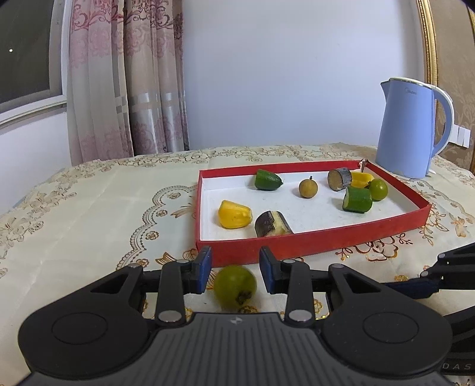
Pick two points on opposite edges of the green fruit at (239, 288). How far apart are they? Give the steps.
Actual size ~ 3.3 cm
Edge pixels: (212, 285), (256, 291)
Apparent size = sqrt((256 - 212)**2 + (291 - 285)**2) = 44 px
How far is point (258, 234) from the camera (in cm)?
21.9
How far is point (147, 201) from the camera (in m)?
0.338
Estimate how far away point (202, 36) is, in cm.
100.7
